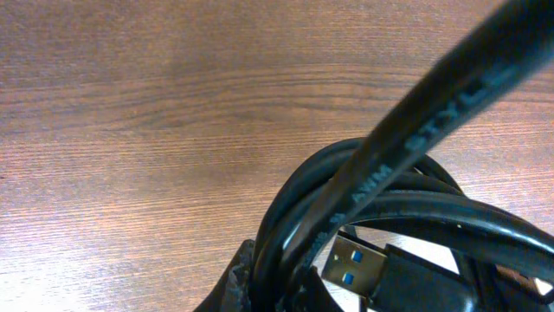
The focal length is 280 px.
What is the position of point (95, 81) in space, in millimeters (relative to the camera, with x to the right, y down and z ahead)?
(-133, -55, 204)

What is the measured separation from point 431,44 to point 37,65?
0.31 m

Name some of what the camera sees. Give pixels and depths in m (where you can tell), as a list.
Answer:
- plug [354,265]
- bare grain [131,130]: 0.209 m

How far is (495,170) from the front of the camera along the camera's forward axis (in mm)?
267

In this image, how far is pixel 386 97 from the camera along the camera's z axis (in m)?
0.24

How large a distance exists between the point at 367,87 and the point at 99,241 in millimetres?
245

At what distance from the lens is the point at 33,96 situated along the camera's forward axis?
19.7 cm

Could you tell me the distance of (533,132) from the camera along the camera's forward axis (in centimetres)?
27.3

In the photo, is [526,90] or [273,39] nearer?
[273,39]

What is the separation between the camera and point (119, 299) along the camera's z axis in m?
0.21

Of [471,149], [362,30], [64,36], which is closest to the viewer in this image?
[64,36]

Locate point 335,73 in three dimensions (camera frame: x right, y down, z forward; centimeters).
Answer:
(4.8, -7.0, 23.5)

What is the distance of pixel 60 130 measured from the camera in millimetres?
201

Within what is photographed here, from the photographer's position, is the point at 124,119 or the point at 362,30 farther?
the point at 362,30

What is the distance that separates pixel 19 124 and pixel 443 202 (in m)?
0.26

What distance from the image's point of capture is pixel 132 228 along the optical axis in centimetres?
21.3

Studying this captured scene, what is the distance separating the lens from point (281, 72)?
0.745 feet

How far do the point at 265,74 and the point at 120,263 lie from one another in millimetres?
184
